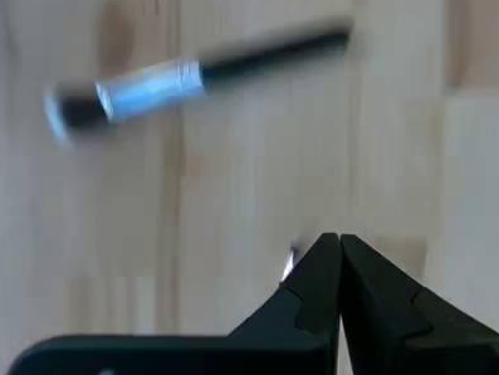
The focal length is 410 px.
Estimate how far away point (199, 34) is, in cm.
17.8
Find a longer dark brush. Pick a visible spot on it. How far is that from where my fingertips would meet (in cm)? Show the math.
Where the fingertips would meet: at (344, 256), depth ≈ 11.0 cm
Longer dark brush: at (93, 106), depth ≈ 16.7 cm
Ahead = object depth - fingertip depth = 16.7 - 11.0 = 5.7 cm
Right of the fingertips ≈ -9.8 cm
Down from the fingertips ≈ -5.1 cm
Straight-line distance = sqrt(ahead^2 + right^2 + down^2) = sqrt(5.7^2 + (-9.8)^2 + (-5.1)^2) = 12.4 cm
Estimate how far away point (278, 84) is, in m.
0.178
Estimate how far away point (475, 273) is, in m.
0.179
